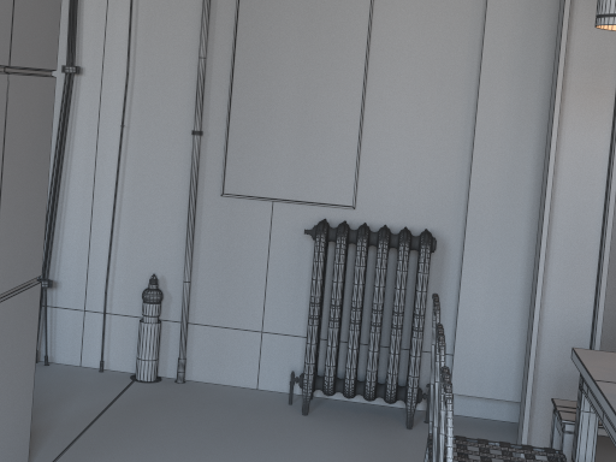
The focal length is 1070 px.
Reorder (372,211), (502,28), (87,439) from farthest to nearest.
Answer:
(372,211), (502,28), (87,439)

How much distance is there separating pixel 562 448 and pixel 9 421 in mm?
2075

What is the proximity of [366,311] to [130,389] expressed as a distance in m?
1.30

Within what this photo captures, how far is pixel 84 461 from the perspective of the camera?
4495 mm

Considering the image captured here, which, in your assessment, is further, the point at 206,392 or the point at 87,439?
the point at 206,392

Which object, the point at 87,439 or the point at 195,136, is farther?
the point at 195,136

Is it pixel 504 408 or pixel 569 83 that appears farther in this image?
pixel 504 408

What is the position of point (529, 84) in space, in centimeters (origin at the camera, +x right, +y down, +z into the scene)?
(109, -73, 534)

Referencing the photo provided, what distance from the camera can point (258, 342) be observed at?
19.0 feet

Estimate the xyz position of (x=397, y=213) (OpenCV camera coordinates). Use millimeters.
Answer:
(465, -94, 5648)

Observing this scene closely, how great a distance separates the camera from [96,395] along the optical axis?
5419 mm

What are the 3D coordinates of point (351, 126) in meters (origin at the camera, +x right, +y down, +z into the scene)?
(0.23, -0.55, 5.61)

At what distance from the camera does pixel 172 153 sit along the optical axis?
572 centimetres

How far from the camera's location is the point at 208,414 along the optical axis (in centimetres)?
530

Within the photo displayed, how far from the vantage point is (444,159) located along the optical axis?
559 cm

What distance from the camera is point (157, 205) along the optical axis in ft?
18.9

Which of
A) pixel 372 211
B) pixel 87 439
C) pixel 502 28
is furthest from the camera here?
pixel 372 211

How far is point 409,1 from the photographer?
217 inches

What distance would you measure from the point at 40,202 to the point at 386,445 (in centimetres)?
206

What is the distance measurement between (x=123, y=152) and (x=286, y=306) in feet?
3.99

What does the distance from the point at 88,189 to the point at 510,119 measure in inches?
89.4

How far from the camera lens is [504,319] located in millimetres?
5491

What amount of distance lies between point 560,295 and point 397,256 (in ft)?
2.64
